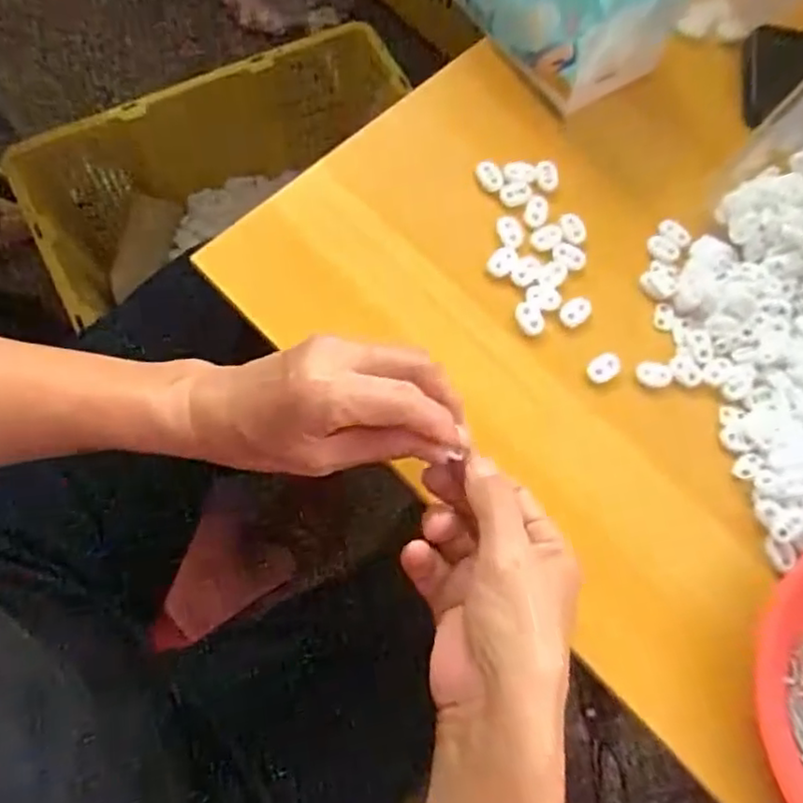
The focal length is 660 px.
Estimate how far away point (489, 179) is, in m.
0.45
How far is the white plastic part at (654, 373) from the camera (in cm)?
42.4
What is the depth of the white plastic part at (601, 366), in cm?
42.3
